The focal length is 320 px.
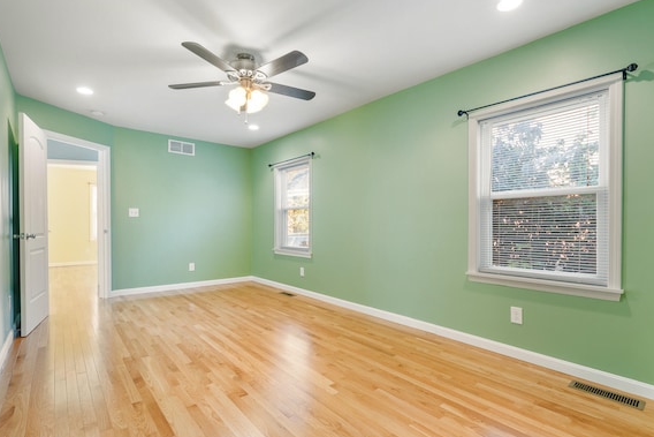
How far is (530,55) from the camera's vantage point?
2.61 m

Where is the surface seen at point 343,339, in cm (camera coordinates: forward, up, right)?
(304, -115, 15)

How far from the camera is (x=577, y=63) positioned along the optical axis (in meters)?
2.38

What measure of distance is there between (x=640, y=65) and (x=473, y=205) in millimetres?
1359

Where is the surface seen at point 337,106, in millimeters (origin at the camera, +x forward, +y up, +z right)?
(4003, 1389, 129)

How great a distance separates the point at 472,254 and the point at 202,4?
2.85 metres

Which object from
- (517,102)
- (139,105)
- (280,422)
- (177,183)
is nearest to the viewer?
(280,422)

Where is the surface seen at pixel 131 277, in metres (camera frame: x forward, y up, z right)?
(4.78, -0.90, -2.99)

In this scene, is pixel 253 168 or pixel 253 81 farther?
pixel 253 168

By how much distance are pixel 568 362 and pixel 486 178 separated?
1.53 m

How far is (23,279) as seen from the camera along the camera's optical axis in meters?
3.01

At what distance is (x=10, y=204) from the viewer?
10.2 feet

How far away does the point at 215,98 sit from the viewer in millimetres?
3579

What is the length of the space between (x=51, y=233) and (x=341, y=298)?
7862mm

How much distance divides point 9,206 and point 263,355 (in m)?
2.86

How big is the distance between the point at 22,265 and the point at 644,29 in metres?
5.34

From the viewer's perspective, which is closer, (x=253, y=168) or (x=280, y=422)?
(x=280, y=422)

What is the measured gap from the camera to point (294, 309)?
4.06 meters

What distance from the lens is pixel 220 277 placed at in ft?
18.6

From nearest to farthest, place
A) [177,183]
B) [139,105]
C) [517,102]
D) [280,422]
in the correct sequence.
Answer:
[280,422] < [517,102] < [139,105] < [177,183]

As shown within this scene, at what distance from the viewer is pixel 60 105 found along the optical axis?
380 cm

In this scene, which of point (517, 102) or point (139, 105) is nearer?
point (517, 102)

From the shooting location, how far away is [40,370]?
7.59 ft
